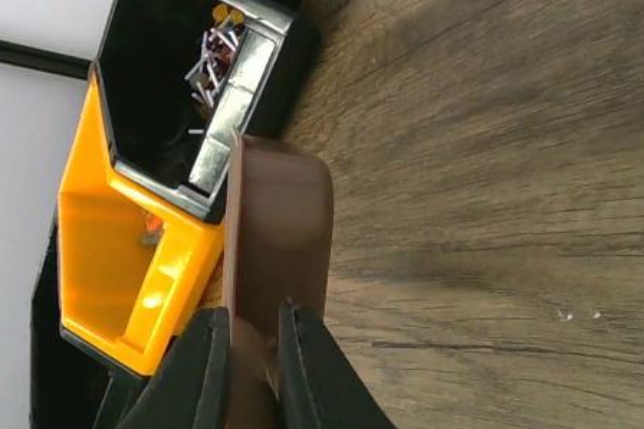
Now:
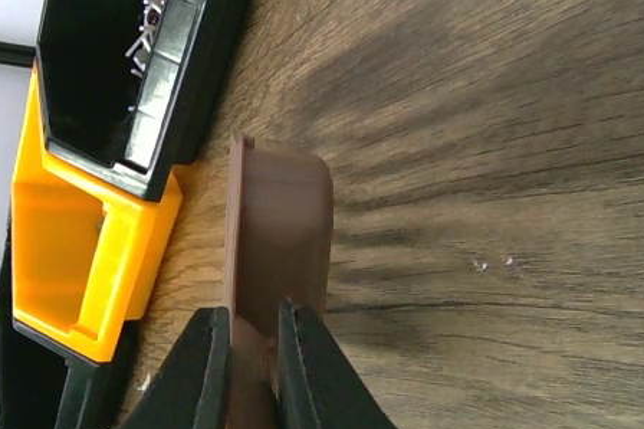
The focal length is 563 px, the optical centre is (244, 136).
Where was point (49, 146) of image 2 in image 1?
[115, 164]
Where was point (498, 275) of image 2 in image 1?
[584, 327]
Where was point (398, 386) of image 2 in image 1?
[472, 424]
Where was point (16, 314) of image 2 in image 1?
[64, 322]
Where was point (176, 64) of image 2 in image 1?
[249, 95]
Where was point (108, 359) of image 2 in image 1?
[152, 372]
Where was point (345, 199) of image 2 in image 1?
[419, 239]
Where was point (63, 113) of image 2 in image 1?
[126, 131]
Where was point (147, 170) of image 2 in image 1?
[210, 194]
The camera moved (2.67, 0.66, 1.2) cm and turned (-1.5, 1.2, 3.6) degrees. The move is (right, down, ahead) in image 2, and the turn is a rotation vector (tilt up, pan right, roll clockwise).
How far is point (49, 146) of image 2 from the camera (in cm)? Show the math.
In image 1: (115, 164)
Lens distortion: small
Without the rotation = (115, 164) rotated by (1.5, -1.2, -3.6) degrees = (104, 158)
Disparity in x = 104 − 49 = 55 px
Pixels from centre = 104 − 244 = -140 px
Depth = (focal length × move right − pixels from centre × move ahead) ÷ disparity = (563 × 2.67 − (-140) × 1.2) ÷ 55 = (1503.21 − (-168)) ÷ 55 = 1671.21 ÷ 55 = 30.4 cm
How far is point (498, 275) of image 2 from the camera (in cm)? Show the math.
In image 1: (584, 327)
Lens distortion: small
Without the rotation = (584, 327) rotated by (1.5, -1.2, -3.6) degrees = (576, 288)
Disparity in x = 576 − 498 = 78 px
Pixels from centre = 576 − 244 = 332 px
Depth = (focal length × move right − pixels from centre × move ahead) ÷ disparity = (563 × 2.67 − 332 × 1.2) ÷ 78 = (1503.21 − 398.4) ÷ 78 = 1104.81 ÷ 78 = 14.2 cm
